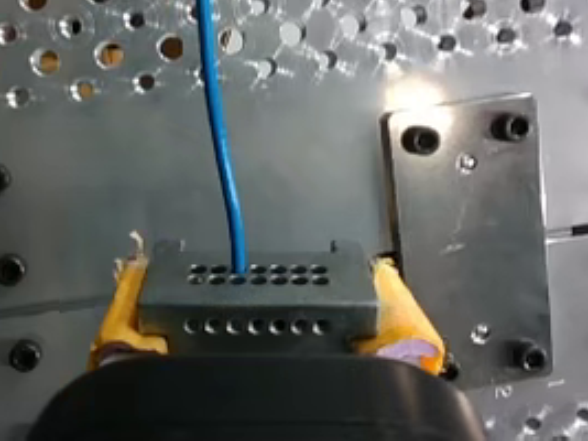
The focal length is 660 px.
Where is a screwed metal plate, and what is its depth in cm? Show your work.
Pixel: (465, 181)
Endpoints: (459, 104), (490, 382)
Span in pixels = √((490 − 459)² + (382 − 104)²) = 280 px
Real span ≈ 9.7 cm
Distance from the camera = focal length × real span / span in pixels = 660 × 9.7 / 280 = 22.9 cm
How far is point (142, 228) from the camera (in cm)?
22.0
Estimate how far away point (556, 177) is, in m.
0.229
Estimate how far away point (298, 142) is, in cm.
22.0
